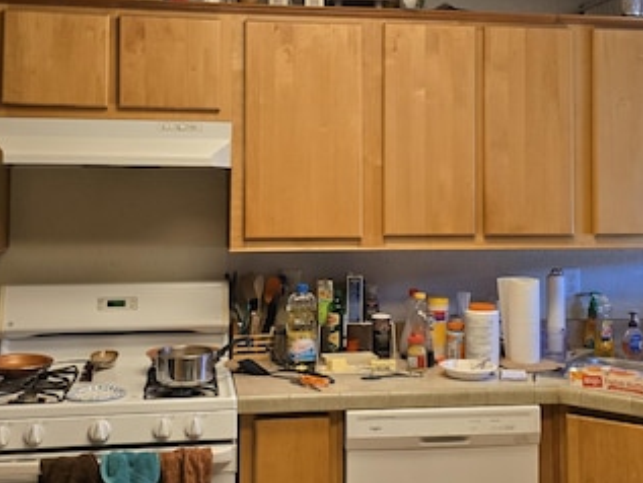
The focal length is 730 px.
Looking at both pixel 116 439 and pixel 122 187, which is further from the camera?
pixel 122 187

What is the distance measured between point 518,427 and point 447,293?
78cm

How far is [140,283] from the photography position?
111 inches

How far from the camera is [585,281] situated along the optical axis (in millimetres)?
3100

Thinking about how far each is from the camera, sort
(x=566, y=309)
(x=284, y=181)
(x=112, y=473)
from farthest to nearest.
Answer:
(x=566, y=309), (x=284, y=181), (x=112, y=473)

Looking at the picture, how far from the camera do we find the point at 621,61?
268 cm

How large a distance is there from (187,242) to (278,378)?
69 centimetres

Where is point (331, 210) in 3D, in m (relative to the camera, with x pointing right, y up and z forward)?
(0.04, 0.12, 2.59)

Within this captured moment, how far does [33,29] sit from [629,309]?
2614 millimetres

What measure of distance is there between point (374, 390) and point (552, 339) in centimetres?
90

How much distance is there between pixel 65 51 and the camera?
2.42 m

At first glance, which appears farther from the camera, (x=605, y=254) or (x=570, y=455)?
(x=605, y=254)

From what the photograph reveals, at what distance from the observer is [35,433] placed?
2163 mm

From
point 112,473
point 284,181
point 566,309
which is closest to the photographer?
point 112,473

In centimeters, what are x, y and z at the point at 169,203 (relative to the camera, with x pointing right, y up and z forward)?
(-59, 15, 284)

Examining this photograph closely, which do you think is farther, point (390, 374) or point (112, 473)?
point (390, 374)

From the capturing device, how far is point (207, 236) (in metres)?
2.87

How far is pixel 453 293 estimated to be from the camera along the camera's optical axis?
120 inches

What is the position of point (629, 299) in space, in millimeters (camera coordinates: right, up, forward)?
(1328, -242, 3136)

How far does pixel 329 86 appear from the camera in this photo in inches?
101

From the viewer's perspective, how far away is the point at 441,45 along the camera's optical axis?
2.60 meters

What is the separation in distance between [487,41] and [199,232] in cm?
132

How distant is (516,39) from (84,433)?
197 centimetres
